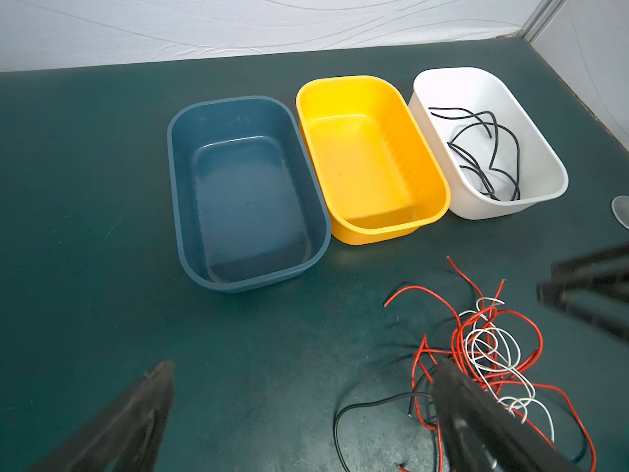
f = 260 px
(1) Checking: how far is pixel x=549, y=22 from my camera right now, in centimeters?
Solution: 63.3 cm
(2) Tell me the distance from the viewpoint to pixel x=500, y=215. Use centimeters.
Solution: 40.2 cm
(3) Which is at a greater distance from the camera, pixel x=501, y=177 or pixel x=606, y=90?
Solution: pixel x=606, y=90
(4) From where this photo was taken, how far away is pixel x=510, y=51, in centimeters?
Solution: 61.0 cm
(5) Estimate how far from the lens pixel x=238, y=231 is. Use centimeters.
Solution: 34.5 cm
(6) How far from the camera would you say pixel x=216, y=162 is, in centimeters?
Solution: 38.1 cm
(7) What's the spatial distance between pixel x=549, y=22 and pixel x=606, y=90, in centimeters?
Solution: 20.5 cm
